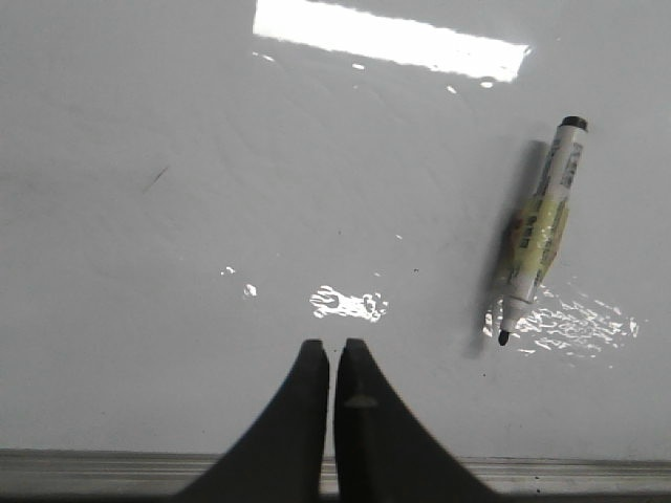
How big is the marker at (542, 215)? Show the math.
Real span ≈ 12.8 cm
Edge pixels: (502, 345), (573, 117)
Span in pixels = sqrt((573 - 502)^2 + (345 - 117)^2) = 239 px
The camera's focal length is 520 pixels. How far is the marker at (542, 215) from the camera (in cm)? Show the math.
Distance = focal length * real span / span in pixels = 520 * 12.8 / 239 = 27.8 cm
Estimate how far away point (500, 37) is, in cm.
29.3
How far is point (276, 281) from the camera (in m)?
0.249
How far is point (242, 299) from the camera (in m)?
0.243
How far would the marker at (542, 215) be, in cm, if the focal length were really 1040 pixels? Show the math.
Distance = focal length * real span / span in pixels = 1040 * 12.8 / 239 = 55.7 cm
